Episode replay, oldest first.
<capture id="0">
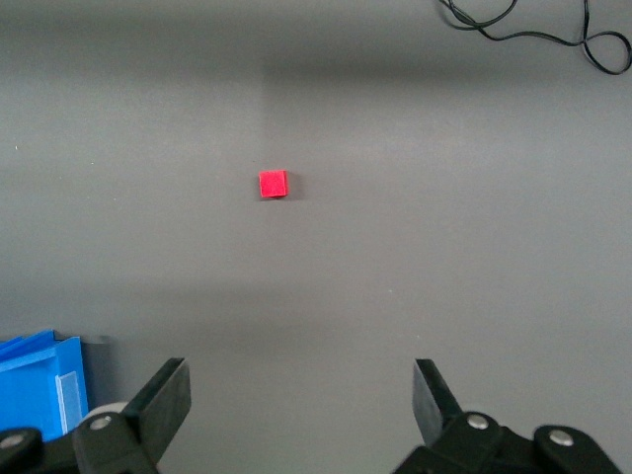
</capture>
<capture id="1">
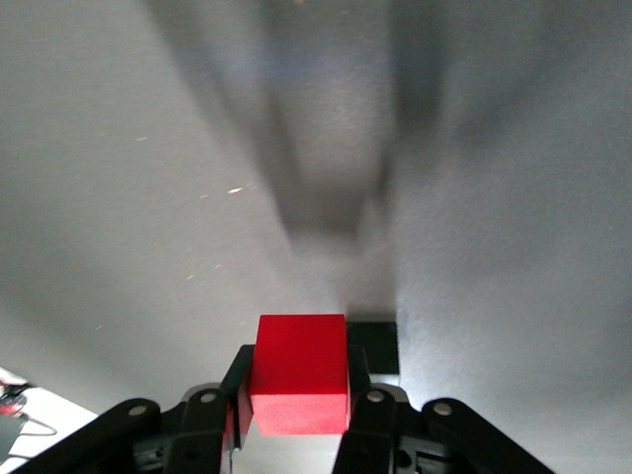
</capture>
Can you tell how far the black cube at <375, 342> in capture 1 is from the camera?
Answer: 23.0 cm
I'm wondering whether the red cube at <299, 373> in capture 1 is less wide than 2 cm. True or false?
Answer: false
